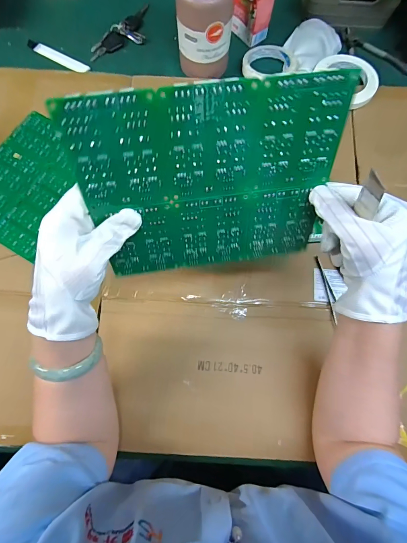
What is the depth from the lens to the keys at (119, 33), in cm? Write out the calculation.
Edges: (148, 5), (91, 62)
True size across the view ≈ 15.6 cm
Size in the image = √((148 − 91)² + (62 − 5)²) = 81 px
Focal length ≈ 300 px
Distance = focal length × true size / size in the image = 300 × 15.6 / 81 = 57.8 cm
